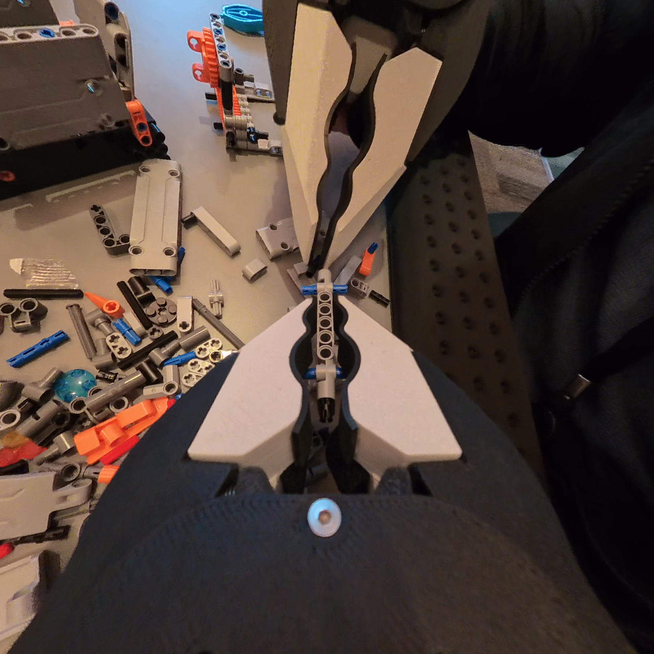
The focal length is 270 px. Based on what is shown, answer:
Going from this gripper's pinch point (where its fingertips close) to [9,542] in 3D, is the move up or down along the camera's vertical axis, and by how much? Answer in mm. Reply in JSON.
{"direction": "down", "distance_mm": 103}

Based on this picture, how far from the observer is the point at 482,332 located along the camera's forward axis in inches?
7.80

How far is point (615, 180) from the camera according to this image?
173 mm

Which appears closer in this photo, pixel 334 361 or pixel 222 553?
pixel 222 553

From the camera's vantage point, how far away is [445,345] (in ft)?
0.612

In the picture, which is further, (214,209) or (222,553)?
(214,209)

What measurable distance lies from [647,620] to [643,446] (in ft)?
0.318

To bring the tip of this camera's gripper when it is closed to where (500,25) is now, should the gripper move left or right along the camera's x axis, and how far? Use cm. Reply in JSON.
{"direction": "right", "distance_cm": 13.0}

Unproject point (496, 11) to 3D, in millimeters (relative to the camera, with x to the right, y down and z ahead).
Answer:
(125, -232, 202)

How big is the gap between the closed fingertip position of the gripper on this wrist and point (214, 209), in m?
0.111

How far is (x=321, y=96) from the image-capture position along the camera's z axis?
0.118 meters

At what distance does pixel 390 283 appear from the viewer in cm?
21.6

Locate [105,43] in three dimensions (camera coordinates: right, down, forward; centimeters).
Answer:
(-11.6, -14.9, 14.4)

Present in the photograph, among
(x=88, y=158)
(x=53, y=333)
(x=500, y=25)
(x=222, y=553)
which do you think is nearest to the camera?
(x=222, y=553)

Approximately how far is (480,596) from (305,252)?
0.138 m

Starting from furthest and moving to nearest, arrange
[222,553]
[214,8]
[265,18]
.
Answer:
[214,8], [265,18], [222,553]

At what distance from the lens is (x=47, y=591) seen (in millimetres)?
109

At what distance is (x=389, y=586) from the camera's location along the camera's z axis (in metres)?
0.041

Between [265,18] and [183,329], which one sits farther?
[183,329]

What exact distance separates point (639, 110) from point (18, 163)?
0.391 m

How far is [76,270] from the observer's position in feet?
0.505

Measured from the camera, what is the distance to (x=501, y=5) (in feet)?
0.661

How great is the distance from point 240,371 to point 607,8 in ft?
1.265

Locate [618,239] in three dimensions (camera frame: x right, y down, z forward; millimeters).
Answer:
(192, -58, 181)

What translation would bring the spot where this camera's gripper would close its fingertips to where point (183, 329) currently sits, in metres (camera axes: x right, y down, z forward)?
(-0.083, 0.017, 0.006)

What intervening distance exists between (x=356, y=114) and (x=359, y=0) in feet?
0.128

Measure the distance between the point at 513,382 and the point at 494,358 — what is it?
0.020 meters
